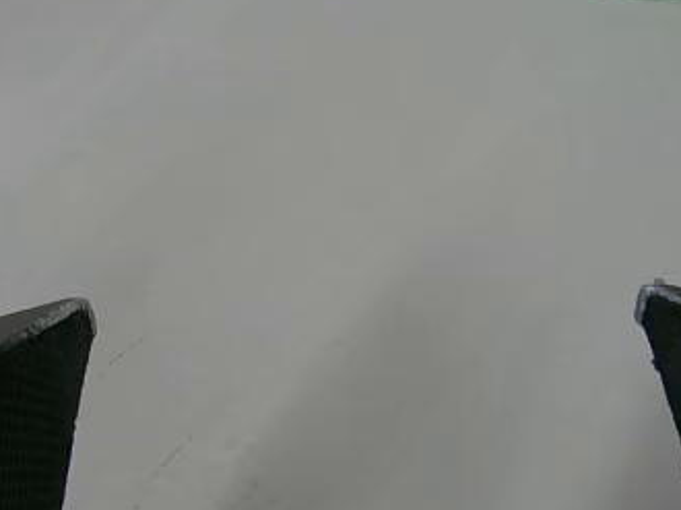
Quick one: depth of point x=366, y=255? approximately 18.0 centimetres
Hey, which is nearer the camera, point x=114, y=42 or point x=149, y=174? point x=149, y=174
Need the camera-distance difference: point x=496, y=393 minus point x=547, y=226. approximately -2.5 centimetres
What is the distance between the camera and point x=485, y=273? approximately 17.5 centimetres
